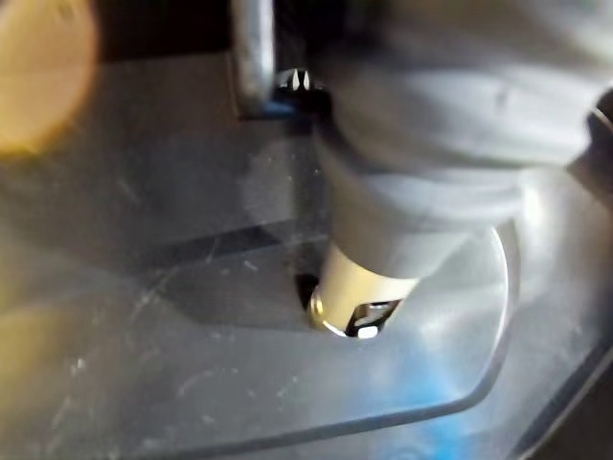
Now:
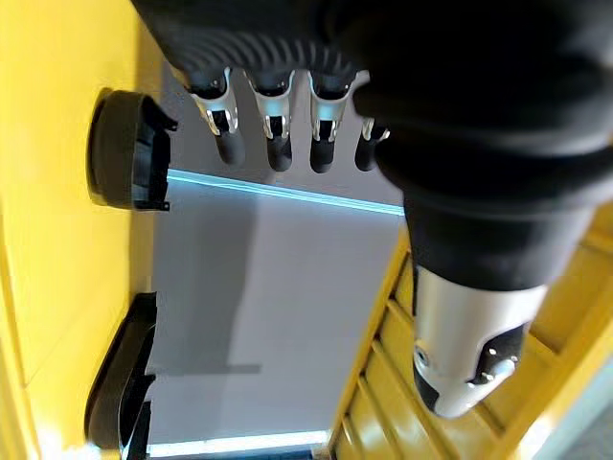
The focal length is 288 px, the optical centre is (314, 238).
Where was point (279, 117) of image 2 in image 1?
moved
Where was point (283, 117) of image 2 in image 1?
moved
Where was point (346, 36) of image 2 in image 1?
on the gripper
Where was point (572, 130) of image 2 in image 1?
moved
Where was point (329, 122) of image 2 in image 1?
moved
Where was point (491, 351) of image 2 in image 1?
moved
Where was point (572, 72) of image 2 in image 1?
moved
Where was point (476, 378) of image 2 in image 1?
on the gripper
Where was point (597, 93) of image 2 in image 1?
moved
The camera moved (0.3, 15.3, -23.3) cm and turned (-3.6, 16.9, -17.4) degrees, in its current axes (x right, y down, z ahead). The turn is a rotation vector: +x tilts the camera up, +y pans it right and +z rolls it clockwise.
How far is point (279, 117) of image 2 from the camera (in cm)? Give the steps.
In image 1: it moved, so can't triangulate
Estimated depth: about 14.5 cm
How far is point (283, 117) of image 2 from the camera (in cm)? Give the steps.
In image 1: it moved, so can't triangulate
Estimated depth: about 14.7 cm
